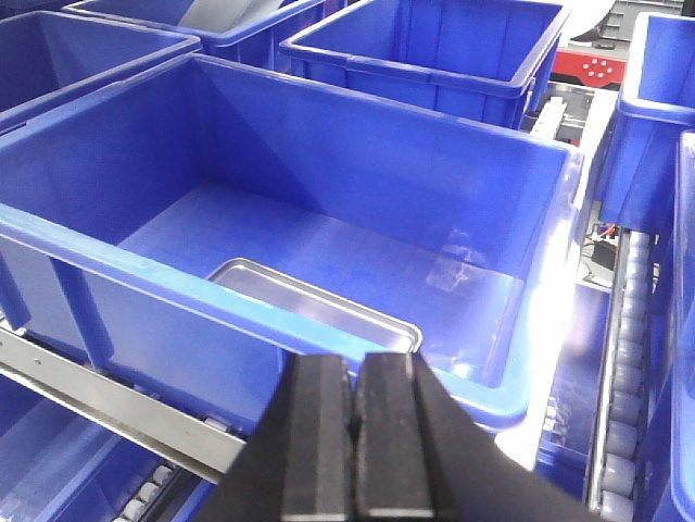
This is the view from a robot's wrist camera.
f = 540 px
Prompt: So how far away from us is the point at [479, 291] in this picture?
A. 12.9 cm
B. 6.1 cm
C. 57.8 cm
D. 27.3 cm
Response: C. 57.8 cm

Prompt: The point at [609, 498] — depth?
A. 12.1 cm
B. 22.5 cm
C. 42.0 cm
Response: C. 42.0 cm

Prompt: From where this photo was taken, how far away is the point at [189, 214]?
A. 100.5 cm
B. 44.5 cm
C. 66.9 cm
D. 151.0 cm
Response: C. 66.9 cm

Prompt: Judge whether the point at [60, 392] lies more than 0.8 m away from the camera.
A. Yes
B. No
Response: B. No

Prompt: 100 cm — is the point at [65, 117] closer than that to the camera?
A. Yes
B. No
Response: A. Yes

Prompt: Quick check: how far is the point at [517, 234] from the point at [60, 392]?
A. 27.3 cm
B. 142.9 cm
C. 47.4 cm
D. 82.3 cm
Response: C. 47.4 cm

